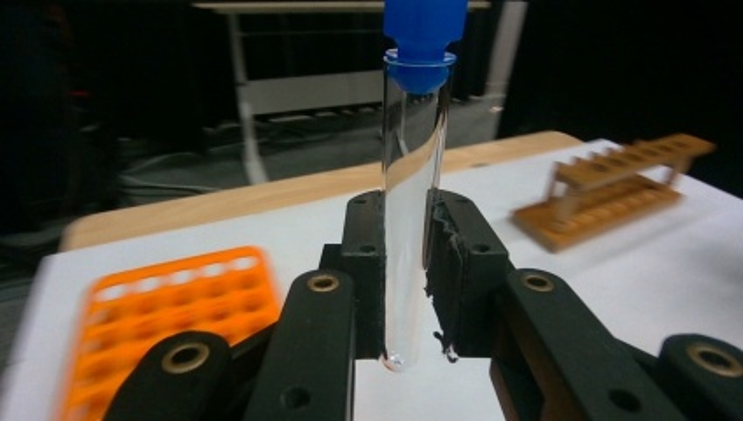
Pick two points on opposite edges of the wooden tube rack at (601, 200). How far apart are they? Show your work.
Real span: about 25.5 cm
Edges: (517, 224), (712, 144)
Apparent span = sqrt((712 - 517)^2 + (224 - 144)^2) = 211 px
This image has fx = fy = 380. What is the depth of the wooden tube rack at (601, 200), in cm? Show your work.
Depth = focal length * real span / apparent span = 380 * 25.5 / 211 = 45.9 cm
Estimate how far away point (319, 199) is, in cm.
50.3
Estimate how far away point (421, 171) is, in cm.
8.0
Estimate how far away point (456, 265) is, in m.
0.078
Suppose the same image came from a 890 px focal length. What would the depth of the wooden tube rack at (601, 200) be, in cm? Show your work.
Depth = focal length * real span / apparent span = 890 * 25.5 / 211 = 107.6 cm
